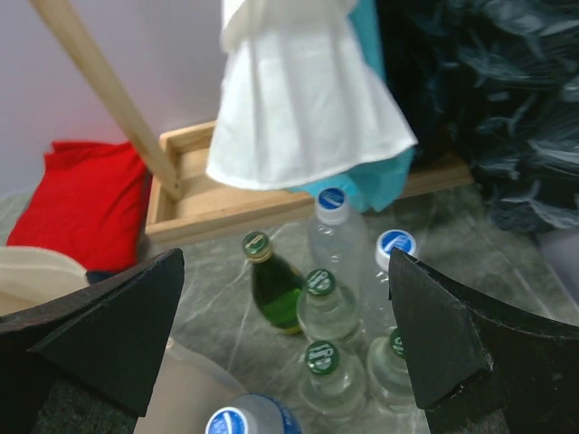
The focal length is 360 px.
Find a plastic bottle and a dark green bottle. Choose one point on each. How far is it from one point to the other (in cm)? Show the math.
Plastic bottle: pixel (336, 231), depth: about 34.0 cm
Dark green bottle: pixel (276, 280), depth: about 37.1 cm
Difference in the image plane: about 8.0 cm
Depth difference = 37.1 - 34.0 = 3.1 cm
Distance = sqrt(difference in the image plane^2 + depth difference^2) = sqrt(8.0^2 + 3.1^2) = 8.6 cm
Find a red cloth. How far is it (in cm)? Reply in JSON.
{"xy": [85, 212], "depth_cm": 59.4}
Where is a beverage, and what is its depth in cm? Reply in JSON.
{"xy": [332, 379], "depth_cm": 28.7}
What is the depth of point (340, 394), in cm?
30.2
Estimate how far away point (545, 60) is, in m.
0.322
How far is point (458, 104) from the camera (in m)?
0.437
